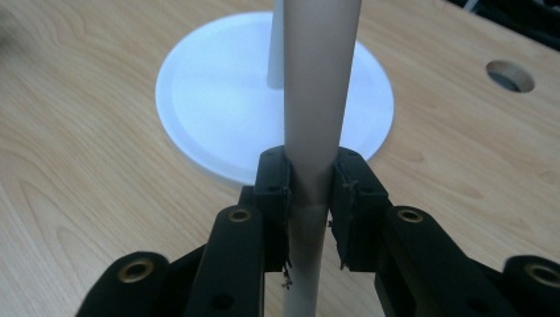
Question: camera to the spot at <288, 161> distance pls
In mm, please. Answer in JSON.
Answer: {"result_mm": 89}

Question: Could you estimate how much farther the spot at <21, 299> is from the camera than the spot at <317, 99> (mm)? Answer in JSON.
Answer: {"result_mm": 92}

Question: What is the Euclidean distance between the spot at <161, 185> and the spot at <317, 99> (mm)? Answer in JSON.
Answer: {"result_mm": 170}

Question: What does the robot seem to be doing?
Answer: Gripping a pale rod or tube

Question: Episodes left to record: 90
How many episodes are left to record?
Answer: 90 episodes

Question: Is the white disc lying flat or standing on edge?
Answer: Lying flat

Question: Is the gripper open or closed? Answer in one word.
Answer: Closed

